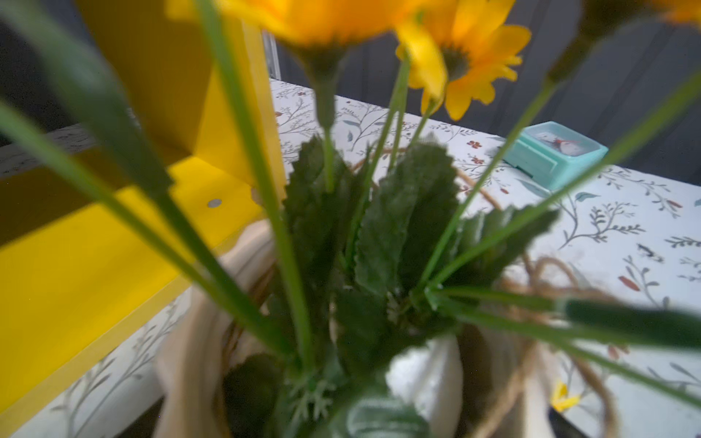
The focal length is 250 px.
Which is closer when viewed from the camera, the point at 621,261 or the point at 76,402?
the point at 76,402

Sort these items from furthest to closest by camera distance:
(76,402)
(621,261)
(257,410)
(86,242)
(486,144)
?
(486,144) → (621,261) → (86,242) → (76,402) → (257,410)

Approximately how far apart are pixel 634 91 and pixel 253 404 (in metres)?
0.44

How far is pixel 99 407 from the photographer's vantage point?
0.11 m

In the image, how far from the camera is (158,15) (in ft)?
0.50

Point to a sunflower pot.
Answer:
(379, 234)

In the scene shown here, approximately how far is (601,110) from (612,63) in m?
0.05

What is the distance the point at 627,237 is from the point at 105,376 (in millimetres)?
344

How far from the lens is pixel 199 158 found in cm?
22.4

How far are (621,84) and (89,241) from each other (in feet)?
1.68

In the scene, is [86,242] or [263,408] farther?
[86,242]

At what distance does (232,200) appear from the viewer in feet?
0.62

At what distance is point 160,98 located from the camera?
0.670 feet

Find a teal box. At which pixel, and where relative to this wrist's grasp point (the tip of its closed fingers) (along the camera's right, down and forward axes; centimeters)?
[554, 152], offset (18.3, -10.6, 12.5)

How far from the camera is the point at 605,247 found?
0.601 feet

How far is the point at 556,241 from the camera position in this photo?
18.5 cm

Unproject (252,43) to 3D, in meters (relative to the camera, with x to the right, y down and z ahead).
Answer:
(-0.053, -0.088, 0.132)

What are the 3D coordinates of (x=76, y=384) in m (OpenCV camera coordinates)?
(-0.126, 0.071, 0.112)

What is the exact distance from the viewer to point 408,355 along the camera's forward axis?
62 millimetres
